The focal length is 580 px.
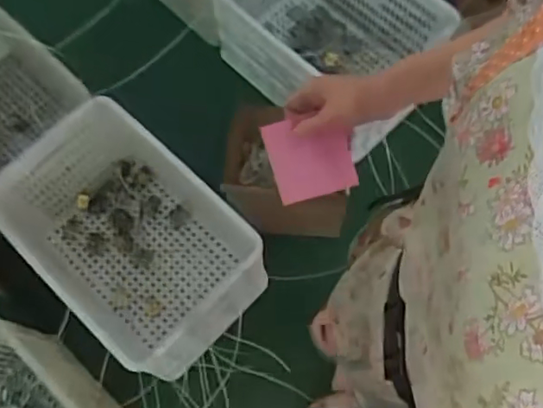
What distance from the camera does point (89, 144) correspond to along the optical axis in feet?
4.25

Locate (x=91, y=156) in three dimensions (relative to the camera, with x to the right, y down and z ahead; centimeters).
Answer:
(-41.3, -11.0, 131.9)

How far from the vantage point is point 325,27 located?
4.996ft

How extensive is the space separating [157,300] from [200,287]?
0.343 feet

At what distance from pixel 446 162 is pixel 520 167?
53mm

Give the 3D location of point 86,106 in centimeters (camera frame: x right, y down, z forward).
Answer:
(-38.4, -20.2, 119.7)

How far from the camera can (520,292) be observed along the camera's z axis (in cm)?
24.3

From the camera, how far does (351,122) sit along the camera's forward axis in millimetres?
596

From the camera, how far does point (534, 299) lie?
0.23 metres

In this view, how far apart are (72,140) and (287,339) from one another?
0.67 metres

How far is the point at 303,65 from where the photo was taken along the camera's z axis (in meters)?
1.25

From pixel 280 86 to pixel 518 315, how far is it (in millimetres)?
1222

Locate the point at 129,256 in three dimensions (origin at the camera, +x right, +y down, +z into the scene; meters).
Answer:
(-0.340, 0.125, 1.377)

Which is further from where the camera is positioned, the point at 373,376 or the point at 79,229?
the point at 79,229

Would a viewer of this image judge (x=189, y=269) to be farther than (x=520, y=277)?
Yes

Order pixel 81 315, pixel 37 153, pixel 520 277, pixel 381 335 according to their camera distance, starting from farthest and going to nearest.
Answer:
pixel 37 153 → pixel 81 315 → pixel 381 335 → pixel 520 277

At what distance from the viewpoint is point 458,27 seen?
1.43 m

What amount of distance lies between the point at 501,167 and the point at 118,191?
121.6cm

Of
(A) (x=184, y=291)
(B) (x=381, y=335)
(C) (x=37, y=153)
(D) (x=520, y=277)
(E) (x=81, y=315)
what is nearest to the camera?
(D) (x=520, y=277)

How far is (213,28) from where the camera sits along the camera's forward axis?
1.43 metres

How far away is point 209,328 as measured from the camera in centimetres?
125.1

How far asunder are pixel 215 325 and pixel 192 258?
0.660 ft

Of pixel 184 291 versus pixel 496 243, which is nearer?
pixel 496 243
